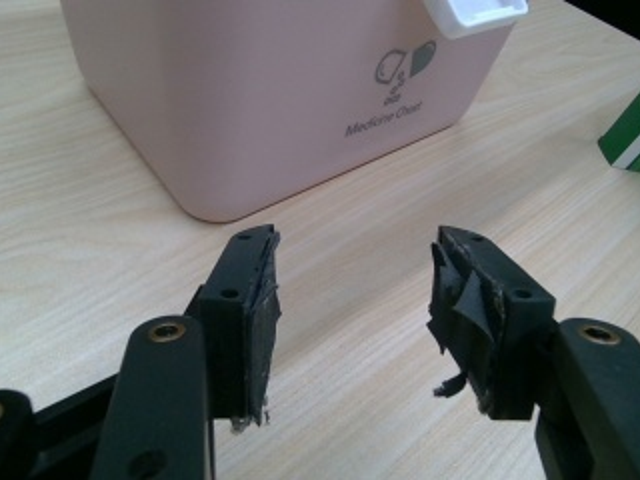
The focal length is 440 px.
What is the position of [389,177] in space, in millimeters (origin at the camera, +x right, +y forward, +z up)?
(39, 248, 36)

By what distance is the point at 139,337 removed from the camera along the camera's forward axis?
0.228 ft

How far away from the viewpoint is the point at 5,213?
0.186 m

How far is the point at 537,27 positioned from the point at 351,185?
0.343 metres

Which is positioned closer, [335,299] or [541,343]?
[541,343]

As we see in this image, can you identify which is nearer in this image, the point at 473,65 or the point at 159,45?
the point at 159,45

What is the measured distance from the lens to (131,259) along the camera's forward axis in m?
0.183

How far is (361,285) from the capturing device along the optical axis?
0.196 m

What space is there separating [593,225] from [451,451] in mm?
173

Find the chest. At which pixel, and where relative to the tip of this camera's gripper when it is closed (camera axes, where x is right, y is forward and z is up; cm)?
(297, 91), offset (-1.8, 5.0, 6.4)

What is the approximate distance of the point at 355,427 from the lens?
0.512 ft

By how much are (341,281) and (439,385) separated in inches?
2.34

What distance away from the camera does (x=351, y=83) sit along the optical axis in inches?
7.14

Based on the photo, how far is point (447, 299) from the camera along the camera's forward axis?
0.312 feet

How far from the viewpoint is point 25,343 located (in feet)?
0.503

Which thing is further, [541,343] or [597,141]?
[597,141]

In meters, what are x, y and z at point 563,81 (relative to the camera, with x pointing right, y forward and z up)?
(0.209, 0.371, 0.137)
